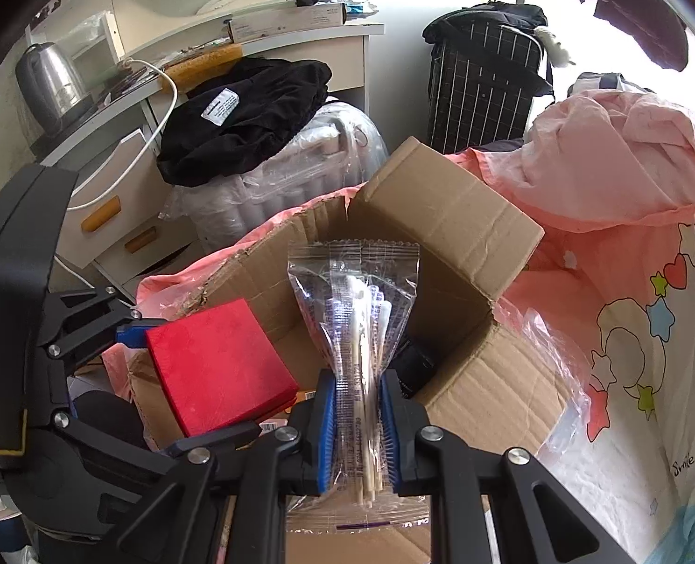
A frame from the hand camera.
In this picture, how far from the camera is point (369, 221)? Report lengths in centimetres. Somewhere near 24.3 centimeters.
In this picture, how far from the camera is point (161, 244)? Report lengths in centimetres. Somewhere near 57.4 centimeters.
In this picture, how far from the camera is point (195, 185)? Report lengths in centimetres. Somewhere near 34.1 centimeters.
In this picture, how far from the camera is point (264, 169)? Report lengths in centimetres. Somewhere near 38.5 centimeters.
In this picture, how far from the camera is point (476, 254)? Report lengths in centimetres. Somewhere near 19.8 centimeters.
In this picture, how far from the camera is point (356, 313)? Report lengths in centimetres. Somewhere near 11.4 centimeters.
